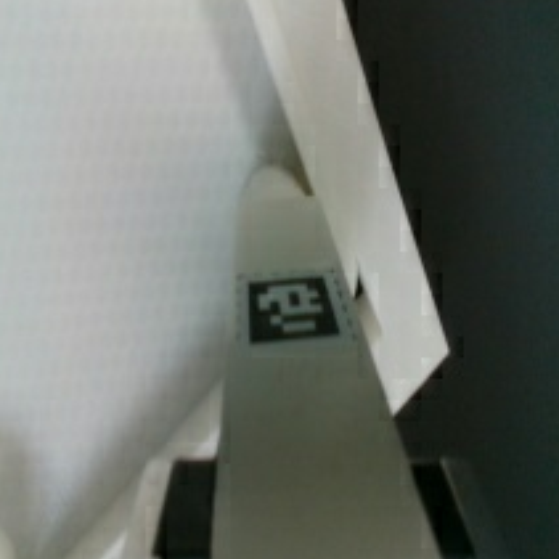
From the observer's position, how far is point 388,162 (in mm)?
153

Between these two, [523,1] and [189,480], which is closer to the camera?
[189,480]

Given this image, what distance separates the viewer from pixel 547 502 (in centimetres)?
22.0

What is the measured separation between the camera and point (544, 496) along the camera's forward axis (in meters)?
0.220

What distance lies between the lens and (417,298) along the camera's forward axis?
0.536ft

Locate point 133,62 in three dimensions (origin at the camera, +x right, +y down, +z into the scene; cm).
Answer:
(-5.8, -4.8, 16.5)

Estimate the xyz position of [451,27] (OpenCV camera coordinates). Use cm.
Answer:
(7.1, -5.9, 17.3)

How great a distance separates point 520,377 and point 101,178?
200 millimetres

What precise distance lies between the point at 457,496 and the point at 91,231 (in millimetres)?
151

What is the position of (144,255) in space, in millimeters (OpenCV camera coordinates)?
(-58, -6, 179)

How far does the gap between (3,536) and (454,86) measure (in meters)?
0.232

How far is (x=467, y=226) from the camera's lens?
19.0 centimetres

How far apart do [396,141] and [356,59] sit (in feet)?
0.140

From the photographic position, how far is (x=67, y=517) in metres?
0.198

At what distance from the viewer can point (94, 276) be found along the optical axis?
0.179 meters

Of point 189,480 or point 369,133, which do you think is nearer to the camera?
point 189,480

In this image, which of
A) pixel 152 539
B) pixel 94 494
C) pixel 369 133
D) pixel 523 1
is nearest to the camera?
pixel 152 539

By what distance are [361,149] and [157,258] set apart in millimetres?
90

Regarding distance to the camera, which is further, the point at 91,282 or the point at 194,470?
the point at 91,282

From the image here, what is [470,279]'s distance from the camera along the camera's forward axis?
19.4 cm

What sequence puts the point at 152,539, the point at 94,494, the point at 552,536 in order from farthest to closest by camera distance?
1. the point at 552,536
2. the point at 94,494
3. the point at 152,539

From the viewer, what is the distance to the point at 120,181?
173 millimetres

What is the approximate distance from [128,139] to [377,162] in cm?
9.9
